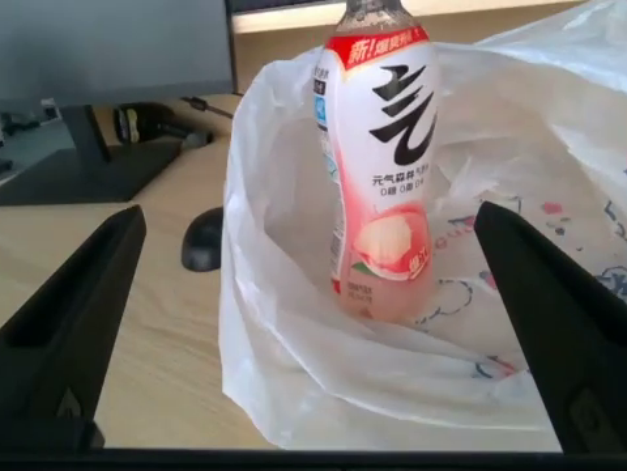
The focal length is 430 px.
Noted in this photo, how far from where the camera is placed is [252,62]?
0.565 m

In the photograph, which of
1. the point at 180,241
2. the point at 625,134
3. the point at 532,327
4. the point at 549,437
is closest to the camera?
the point at 532,327

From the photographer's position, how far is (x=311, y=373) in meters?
0.201

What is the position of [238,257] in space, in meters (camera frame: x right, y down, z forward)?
(-0.039, 0.011, 0.222)

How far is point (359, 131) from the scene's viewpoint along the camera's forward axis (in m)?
0.209

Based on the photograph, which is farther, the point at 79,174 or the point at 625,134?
the point at 79,174

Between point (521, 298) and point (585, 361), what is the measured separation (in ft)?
0.073

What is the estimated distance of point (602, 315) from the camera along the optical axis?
85mm

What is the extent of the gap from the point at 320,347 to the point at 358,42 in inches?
5.79

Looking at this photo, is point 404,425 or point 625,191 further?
point 625,191

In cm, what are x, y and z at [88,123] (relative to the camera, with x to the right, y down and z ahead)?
(-30.2, -15.0, 55.1)

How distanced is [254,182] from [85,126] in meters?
0.427

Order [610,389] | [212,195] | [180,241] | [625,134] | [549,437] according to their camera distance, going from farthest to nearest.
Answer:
[212,195], [180,241], [625,134], [549,437], [610,389]

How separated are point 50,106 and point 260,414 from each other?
0.507 m

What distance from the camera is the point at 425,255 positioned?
0.261 metres

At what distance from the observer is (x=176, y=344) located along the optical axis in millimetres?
286

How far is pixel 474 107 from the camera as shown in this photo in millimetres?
332

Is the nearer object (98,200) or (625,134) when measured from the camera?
(625,134)

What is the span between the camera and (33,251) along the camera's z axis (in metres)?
0.416

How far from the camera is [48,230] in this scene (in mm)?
453

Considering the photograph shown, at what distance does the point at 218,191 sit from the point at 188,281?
0.549 feet

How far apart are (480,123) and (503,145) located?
0.037 metres

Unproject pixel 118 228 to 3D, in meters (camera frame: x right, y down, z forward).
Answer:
(-0.048, -0.002, 0.101)
